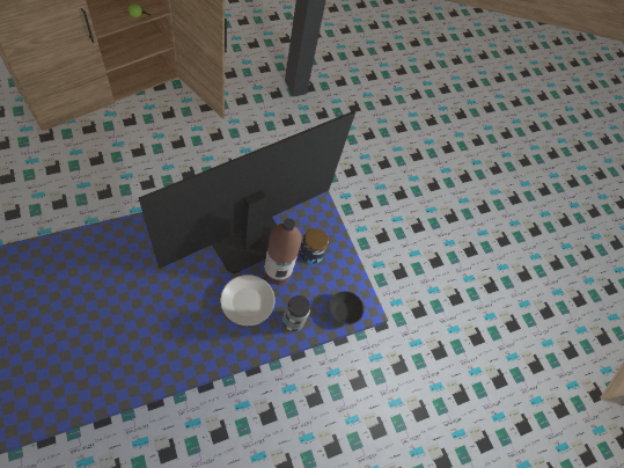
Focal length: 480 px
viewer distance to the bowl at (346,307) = 1.5 metres
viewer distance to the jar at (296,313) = 1.3 metres
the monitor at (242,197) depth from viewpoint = 1.3 metres
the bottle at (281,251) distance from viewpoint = 1.3 metres
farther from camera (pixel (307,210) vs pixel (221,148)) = pixel (221,148)
